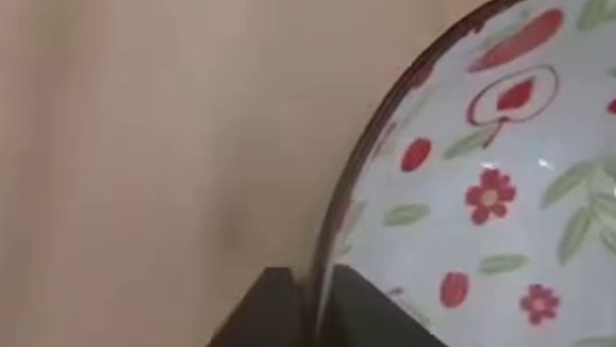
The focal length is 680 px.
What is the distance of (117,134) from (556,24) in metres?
0.110

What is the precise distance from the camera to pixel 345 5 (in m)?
0.193

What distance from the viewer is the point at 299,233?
0.601 ft

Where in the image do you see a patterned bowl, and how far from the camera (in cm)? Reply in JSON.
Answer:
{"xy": [602, 218], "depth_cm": 16.1}

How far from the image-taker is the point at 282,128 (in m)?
0.186

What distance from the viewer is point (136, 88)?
18.2 centimetres

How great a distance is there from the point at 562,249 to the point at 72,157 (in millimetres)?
124

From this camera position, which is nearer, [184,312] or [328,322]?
[328,322]

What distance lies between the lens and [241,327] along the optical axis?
8.1cm

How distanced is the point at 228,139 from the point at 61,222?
0.050 metres

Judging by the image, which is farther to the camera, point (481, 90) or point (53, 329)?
point (53, 329)

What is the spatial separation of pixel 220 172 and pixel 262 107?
0.021m

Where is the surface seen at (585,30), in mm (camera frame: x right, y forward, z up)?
(56, 144, 29)

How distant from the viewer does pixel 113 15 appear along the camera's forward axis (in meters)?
0.184

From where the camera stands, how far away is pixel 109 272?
17.5 cm

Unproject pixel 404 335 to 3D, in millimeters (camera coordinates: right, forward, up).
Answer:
(11, 81, -19)

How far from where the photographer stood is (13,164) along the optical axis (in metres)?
0.176

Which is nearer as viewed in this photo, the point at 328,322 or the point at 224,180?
the point at 328,322
